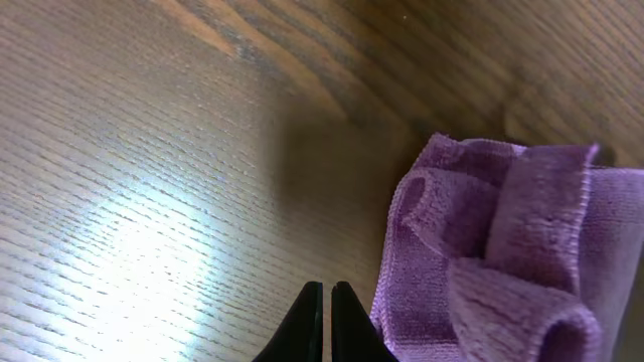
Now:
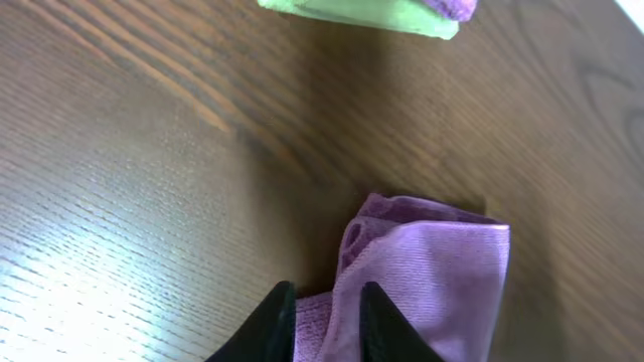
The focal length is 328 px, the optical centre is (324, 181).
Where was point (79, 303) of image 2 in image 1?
[62, 276]
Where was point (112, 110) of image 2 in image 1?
[68, 25]
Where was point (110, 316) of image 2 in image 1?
[100, 291]
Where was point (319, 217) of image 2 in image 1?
[360, 170]
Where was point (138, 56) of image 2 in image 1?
out of view
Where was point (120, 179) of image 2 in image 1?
[91, 122]
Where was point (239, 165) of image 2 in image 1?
[248, 99]
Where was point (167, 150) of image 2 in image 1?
[149, 80]
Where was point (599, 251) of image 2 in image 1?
out of view
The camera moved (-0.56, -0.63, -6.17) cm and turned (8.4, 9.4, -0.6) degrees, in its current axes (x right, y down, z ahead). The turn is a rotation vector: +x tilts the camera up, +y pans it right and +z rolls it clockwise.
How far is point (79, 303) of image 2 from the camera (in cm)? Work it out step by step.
Same point in image 1: (62, 276)
Lens distortion: small
With the camera's turn undone = (62, 276) rotated by (-8.4, -9.4, 0.6) degrees = (-64, 350)
Disparity in x = -64 - 79 = -143 px
Pixels from centre = -64 - 324 = -388 px
Depth = (focal length * move right - pixels from centre * move ahead) / disparity = (328 * (-0.56) - (-388) * (-6.17)) / (-143) = (-183.68 - 2393.96) / (-143) = -2577.64 / (-143) = 18.0 cm
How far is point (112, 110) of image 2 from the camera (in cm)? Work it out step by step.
Same point in image 1: (68, 25)
Lens distortion: small
With the camera's turn undone = (68, 25) rotated by (-8.4, -9.4, 0.6) degrees = (-9, 58)
Disparity in x = -9 - 112 = -121 px
Pixels from centre = -9 - 324 = -333 px
Depth = (focal length * move right - pixels from centre * move ahead) / disparity = (328 * (-0.56) - (-333) * (-6.17)) / (-121) = (-183.68 - 2054.61) / (-121) = -2238.29 / (-121) = 18.5 cm
